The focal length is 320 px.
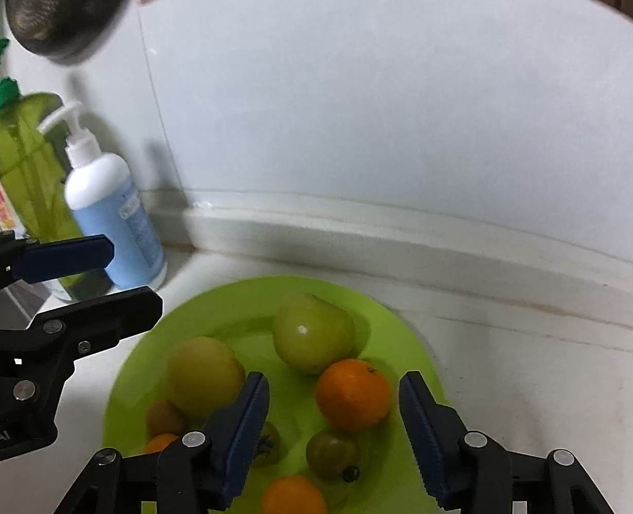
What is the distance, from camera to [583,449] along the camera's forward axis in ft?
0.416

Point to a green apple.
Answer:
(313, 338)

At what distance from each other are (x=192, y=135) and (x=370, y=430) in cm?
25.7

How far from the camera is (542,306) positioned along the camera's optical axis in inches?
8.60

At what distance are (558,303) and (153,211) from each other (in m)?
0.399

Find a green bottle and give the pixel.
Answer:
[30,172]

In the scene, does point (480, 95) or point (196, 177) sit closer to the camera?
point (480, 95)

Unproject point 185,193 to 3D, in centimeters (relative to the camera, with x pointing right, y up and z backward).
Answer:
(-12.8, 6.5, -28.8)

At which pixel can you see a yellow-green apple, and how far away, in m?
[204, 374], 0.156 m

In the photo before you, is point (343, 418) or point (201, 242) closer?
point (343, 418)

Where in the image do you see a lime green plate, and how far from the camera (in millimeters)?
[396, 331], 198 millimeters

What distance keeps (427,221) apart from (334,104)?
10.9cm

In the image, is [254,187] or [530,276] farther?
[254,187]

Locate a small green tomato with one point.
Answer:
(332, 454)

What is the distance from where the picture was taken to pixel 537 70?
129mm

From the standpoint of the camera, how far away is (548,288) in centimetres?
20.7

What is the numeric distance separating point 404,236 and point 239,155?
145 millimetres

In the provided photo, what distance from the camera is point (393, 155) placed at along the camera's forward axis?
0.673 ft

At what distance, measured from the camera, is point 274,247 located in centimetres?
27.8

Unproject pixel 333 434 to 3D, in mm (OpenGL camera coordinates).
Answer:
(8, -91, -145)

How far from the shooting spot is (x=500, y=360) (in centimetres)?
19.2

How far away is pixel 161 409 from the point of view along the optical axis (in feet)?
0.516
